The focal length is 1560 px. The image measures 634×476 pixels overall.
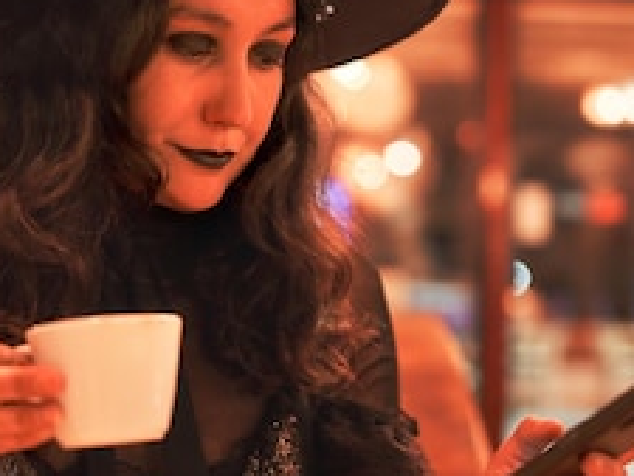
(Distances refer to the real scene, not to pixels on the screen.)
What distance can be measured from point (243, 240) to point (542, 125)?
268 inches

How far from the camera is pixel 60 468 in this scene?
1.56 m

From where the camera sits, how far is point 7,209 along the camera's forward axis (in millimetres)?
1574

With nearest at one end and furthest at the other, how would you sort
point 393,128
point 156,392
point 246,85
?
point 156,392, point 246,85, point 393,128

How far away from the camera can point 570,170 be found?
8440 mm

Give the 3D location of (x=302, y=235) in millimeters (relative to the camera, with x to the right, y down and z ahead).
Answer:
(-16, -3, 1780)

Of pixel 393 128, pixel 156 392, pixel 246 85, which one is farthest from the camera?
pixel 393 128

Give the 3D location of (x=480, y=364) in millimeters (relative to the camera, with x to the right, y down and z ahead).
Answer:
(867, 672, 8266)

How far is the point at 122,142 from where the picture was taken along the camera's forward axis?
5.30 ft

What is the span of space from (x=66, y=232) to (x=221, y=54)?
24 centimetres

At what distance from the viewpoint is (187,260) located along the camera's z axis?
1.75m

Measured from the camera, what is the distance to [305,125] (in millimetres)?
1844

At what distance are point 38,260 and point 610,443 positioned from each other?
66cm

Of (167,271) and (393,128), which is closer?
(167,271)

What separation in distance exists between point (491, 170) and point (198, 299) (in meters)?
6.68

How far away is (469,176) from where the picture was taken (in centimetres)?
839

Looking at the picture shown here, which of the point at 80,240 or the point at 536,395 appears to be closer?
the point at 80,240

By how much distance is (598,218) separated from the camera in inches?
333

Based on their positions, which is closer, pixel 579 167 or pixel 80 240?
pixel 80 240

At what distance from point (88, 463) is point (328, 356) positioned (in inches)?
12.3

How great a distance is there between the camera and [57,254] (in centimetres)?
157

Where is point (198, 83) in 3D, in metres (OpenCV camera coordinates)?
(-0.12, -0.15, 1.55)

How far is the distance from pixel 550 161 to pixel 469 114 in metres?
0.52
